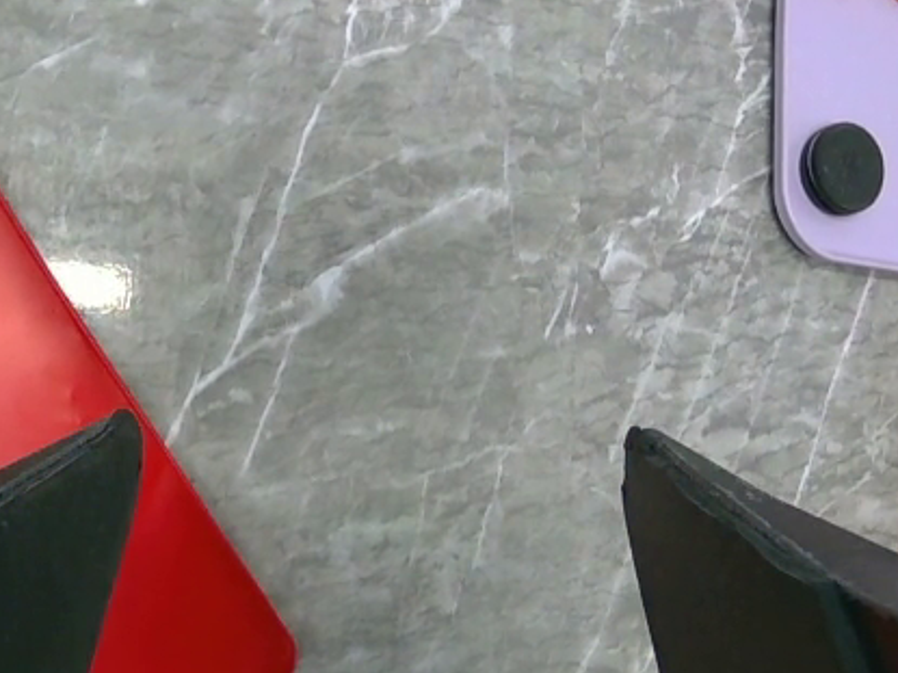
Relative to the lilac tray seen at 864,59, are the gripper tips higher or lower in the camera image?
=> The gripper tips are lower in the camera image.
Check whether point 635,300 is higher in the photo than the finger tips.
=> Yes.
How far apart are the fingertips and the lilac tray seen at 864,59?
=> Around 41.8 centimetres to the lilac tray seen at 864,59.
